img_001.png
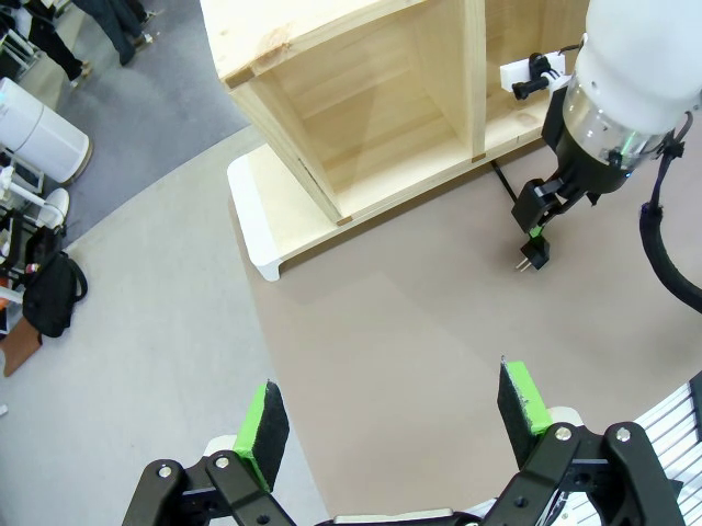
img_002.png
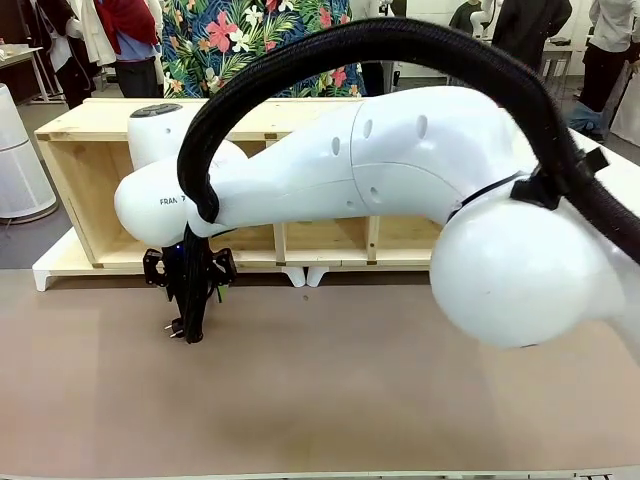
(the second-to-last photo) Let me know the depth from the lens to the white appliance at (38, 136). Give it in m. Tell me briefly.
1.669m or so.
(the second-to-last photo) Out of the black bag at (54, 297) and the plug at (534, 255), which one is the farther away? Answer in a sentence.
The black bag sits farther back.
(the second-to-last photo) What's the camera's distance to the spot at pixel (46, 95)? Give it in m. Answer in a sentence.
It's 2.696m away.
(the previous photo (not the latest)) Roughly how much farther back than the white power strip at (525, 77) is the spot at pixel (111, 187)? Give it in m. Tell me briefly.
1.616m.
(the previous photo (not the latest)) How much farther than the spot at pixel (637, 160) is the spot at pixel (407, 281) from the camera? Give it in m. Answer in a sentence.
My estimate is 0.290m.
